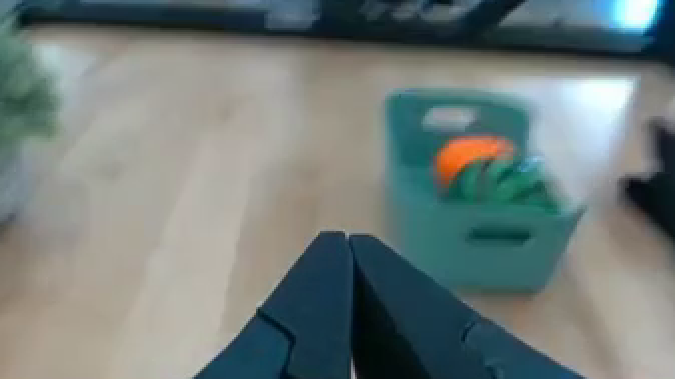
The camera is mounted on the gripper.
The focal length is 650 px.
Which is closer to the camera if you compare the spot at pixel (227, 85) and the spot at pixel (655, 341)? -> the spot at pixel (655, 341)
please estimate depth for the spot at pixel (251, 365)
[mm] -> 65 mm
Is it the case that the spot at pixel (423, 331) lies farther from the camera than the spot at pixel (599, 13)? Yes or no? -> no
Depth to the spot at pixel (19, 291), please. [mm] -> 340 mm
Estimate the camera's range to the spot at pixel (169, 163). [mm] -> 474 mm
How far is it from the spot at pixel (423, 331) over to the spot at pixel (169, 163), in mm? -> 424 mm
